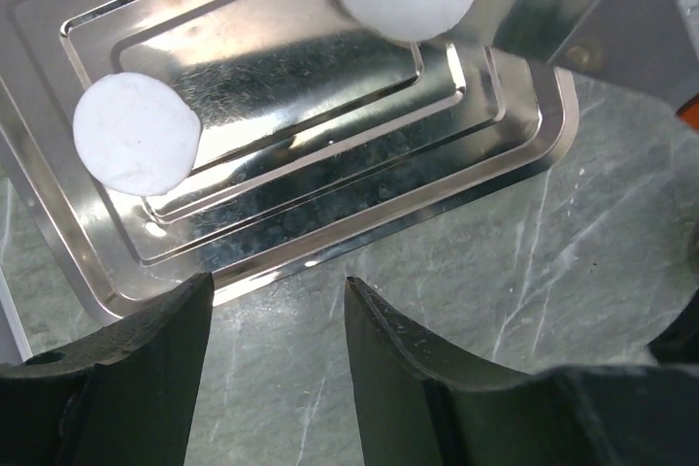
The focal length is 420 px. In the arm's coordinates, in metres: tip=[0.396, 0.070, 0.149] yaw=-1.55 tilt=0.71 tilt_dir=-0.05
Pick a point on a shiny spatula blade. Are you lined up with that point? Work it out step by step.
Shiny spatula blade: at (617, 41)
Where the gripper would land if lowered straight down: (274, 225)
Error right in the image ~ 0.164 m
Error up in the image ~ 0.102 m
Image right, in the arm's axes = (cos(yaw), sin(yaw)) = (cos(-1.55), sin(-1.55)) = (0.021, -1.000)
Image up, in the arm's axes = (-sin(yaw), cos(yaw)) = (1.000, 0.021)
Move = error right * image right + error up * image up = 0.164 * (0.021, -1.000) + 0.102 * (1.000, 0.021) = (0.105, -0.162) m
New position = tip + move = (0.396, 0.070) + (0.105, -0.162) = (0.501, -0.092) m
Distance to move = sqrt(0.105**2 + (-0.162)**2) = 0.193 m
Lined up (within 0.02 m)? 0.193 >= 0.02, so no
